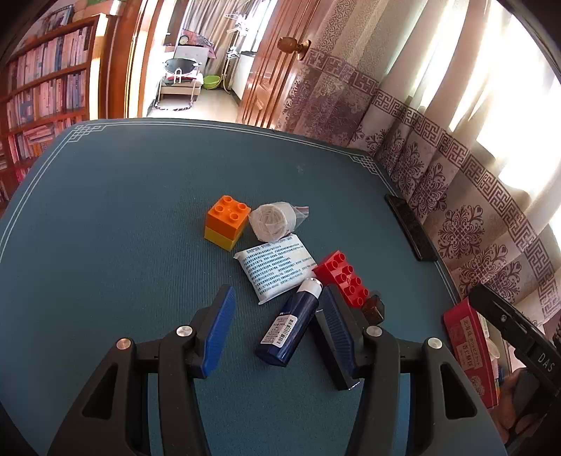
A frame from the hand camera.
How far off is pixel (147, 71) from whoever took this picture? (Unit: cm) 136.2 cm
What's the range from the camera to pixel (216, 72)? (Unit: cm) 330.3 cm
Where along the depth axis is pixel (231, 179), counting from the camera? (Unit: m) 0.288 m
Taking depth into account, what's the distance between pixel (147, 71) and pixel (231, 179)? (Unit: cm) 222.7 cm
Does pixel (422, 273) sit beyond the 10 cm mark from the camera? Yes
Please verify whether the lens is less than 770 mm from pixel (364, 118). Yes
